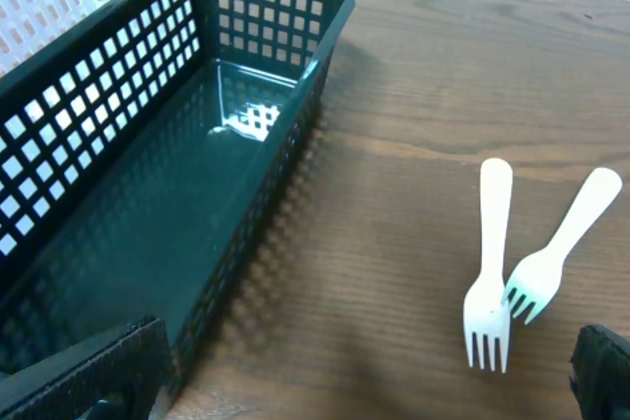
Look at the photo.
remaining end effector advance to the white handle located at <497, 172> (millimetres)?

about 225 mm

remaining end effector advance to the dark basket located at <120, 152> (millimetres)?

about 201 mm

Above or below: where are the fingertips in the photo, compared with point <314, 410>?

above

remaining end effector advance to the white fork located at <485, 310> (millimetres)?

about 125 mm

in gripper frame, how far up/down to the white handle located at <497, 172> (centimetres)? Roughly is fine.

5 cm down

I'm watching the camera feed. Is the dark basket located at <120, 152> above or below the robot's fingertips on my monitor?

above

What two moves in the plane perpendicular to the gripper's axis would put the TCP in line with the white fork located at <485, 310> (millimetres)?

66 mm to the right / 90 mm down

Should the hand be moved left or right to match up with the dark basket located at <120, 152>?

left

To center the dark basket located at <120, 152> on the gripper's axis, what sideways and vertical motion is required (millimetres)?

166 mm to the left / 22 mm down

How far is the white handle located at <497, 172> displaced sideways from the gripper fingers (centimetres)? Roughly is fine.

9 cm to the right

